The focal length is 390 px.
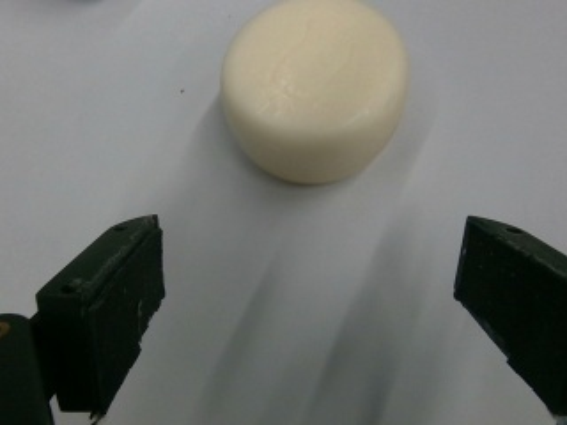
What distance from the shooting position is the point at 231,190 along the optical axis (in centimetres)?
15.6

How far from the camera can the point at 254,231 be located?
0.492 ft

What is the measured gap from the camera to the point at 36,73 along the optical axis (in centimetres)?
18.4

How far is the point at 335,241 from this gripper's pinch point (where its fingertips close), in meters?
0.04

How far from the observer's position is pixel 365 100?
0.404 ft

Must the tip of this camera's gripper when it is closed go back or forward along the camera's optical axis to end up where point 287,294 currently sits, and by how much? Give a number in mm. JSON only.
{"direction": "forward", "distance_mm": 27}

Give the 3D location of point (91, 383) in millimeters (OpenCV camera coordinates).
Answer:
(-33, 29, 65)

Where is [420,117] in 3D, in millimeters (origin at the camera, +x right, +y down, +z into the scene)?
(57, -39, 161)

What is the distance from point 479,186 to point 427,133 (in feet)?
0.10

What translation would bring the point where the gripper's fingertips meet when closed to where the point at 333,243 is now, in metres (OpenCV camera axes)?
(0.012, 0.004, 0.032)

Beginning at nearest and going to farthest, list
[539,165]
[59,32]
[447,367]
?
[447,367]
[539,165]
[59,32]

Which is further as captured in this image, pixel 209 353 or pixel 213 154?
pixel 213 154

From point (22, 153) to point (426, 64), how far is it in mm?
184

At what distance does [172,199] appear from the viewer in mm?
157

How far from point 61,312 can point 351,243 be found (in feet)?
0.34

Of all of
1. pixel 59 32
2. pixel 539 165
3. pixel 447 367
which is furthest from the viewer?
pixel 59 32

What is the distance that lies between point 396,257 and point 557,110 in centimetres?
9.2

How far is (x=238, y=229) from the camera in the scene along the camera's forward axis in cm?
15.1

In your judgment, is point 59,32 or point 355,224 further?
point 59,32

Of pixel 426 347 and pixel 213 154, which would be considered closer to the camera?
pixel 426 347

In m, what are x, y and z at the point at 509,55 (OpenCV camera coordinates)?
(0.098, -0.068, 0.167)

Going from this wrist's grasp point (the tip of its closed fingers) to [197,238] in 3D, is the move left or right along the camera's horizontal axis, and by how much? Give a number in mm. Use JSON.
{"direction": "left", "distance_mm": 41}

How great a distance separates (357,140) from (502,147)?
0.07 metres

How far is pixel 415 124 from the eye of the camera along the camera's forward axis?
16.0 centimetres

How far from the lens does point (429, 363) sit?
130 millimetres

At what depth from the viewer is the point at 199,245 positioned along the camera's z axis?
0.15m
